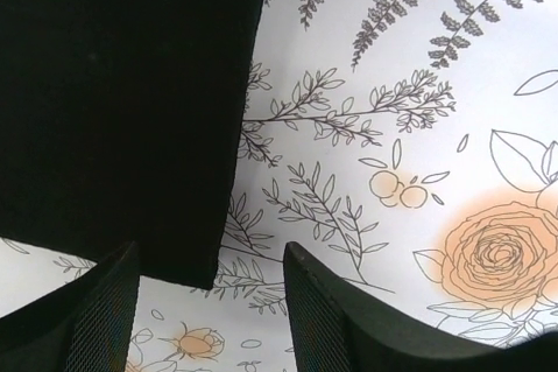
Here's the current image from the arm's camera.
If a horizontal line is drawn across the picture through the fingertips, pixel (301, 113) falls above it.
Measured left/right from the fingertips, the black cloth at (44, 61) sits 0.051 m left.
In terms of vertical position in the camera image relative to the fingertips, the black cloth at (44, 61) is further up.
